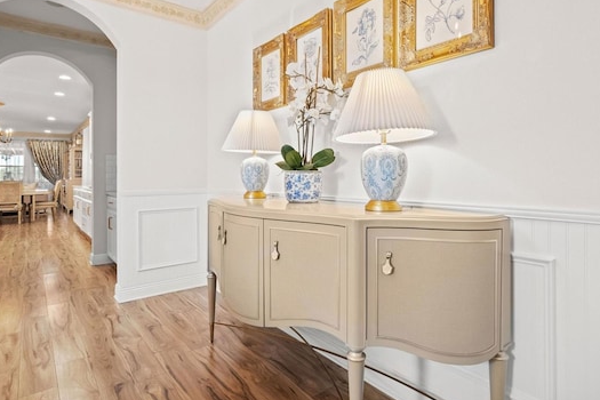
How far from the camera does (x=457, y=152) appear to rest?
4.56 feet

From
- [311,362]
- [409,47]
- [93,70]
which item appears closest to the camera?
[409,47]

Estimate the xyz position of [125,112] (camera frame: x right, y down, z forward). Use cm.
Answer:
(-142, -71, 283)

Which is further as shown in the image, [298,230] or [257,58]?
[257,58]

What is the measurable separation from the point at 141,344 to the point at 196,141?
1.78 metres

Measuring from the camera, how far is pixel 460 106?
138cm

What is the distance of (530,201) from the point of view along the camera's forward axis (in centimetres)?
119

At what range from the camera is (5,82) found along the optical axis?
5796 mm

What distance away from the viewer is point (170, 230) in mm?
3107

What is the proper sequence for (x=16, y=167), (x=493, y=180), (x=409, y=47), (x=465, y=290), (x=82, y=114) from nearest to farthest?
(x=465, y=290) → (x=493, y=180) → (x=409, y=47) → (x=82, y=114) → (x=16, y=167)

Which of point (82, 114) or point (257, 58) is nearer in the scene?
point (257, 58)

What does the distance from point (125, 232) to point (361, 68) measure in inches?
89.7

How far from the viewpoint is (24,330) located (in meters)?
2.25

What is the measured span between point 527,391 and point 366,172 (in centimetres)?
93

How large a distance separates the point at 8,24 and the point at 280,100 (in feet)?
10.4

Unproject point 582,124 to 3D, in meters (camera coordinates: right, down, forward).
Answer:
(0.86, -0.23, 1.07)

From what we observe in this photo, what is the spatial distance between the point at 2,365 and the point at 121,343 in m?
0.55

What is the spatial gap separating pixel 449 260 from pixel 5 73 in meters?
6.87

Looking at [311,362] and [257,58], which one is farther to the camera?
[257,58]

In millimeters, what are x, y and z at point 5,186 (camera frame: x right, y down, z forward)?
(-6254, -283, 7391)

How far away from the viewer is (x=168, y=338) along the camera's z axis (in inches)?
85.7

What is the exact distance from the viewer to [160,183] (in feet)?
9.94

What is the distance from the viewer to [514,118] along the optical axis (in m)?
1.22
